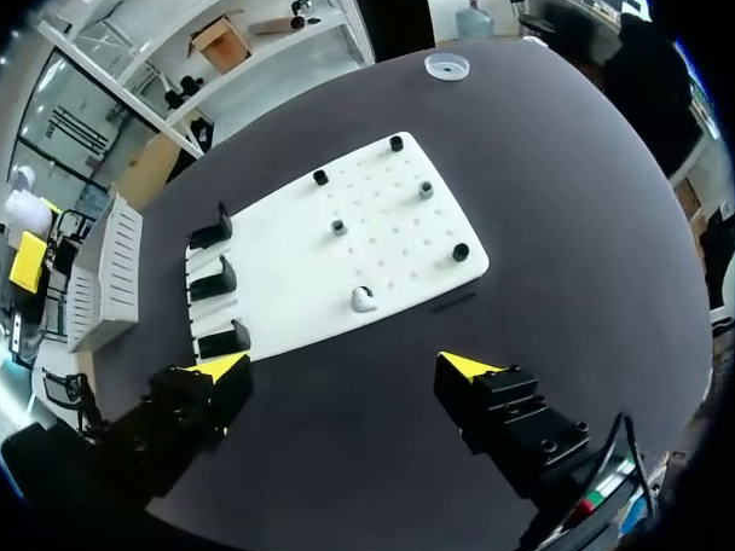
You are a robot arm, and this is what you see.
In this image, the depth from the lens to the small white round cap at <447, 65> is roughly 25.4 cm.
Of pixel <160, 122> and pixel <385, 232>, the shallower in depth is pixel <385, 232>.
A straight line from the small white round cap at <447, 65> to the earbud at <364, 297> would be 33.5 cm long.
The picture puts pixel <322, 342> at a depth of 20.2 cm.
